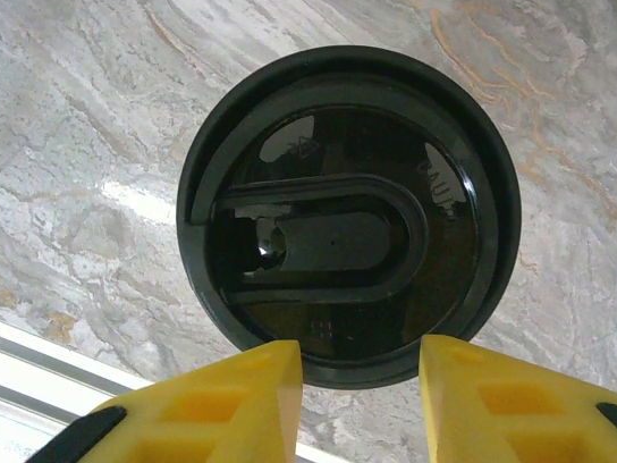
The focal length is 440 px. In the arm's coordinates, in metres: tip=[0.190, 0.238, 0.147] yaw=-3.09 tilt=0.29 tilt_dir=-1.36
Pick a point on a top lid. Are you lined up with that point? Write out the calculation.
Top lid: pixel (344, 229)
Spot straight below the gripper: (363, 332)
Offset right in the picture ≈ -0.004 m
Offset up in the picture ≈ 0.026 m
Picture right, in the arm's axes = (cos(yaw), sin(yaw)) = (cos(-3.09), sin(-3.09)) = (-0.999, -0.052)
Picture up, in the arm's axes = (-sin(yaw), cos(yaw)) = (0.052, -0.999)
Move = offset right × picture right + offset up × picture up = -0.004 × (-0.999, -0.052) + 0.026 × (0.052, -0.999) = (0.005, -0.026) m
Target = tip + move = (0.190, 0.238) + (0.005, -0.026) = (0.195, 0.212) m
Length of the move = √(0.005² + (-0.026)²) = 0.026 m
Lined up (within 0.02 m)? 0.026 ≥ 0.02, so no
